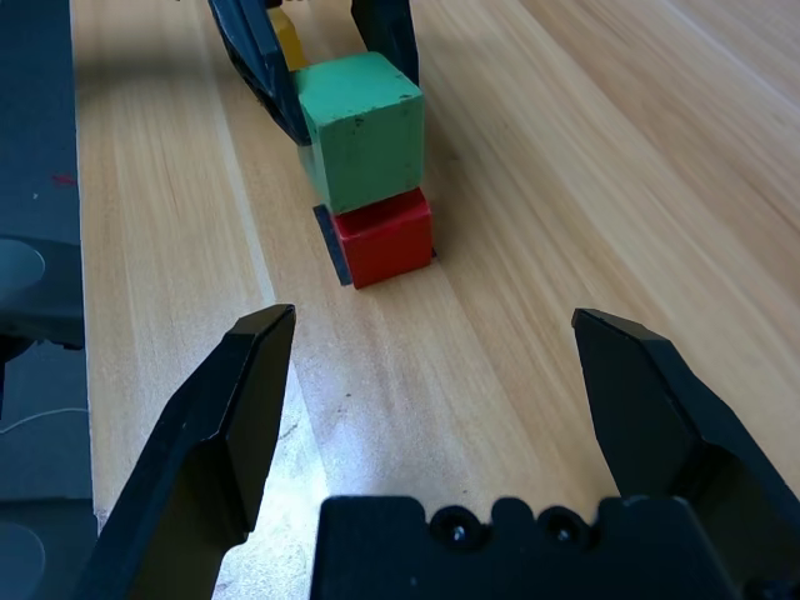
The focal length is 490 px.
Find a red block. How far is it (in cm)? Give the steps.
Pixel: (386, 235)
Edges: (343, 253), (432, 224)
Apparent size = √((432 − 343)² + (253 − 224)²) = 94 px
Real size ≈ 4.1 cm
Distance from the camera = focal length × real size / apparent size = 490 × 4.1 / 94 = 21.4 cm
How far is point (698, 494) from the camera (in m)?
0.084
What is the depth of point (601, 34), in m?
0.322
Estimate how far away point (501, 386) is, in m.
0.206
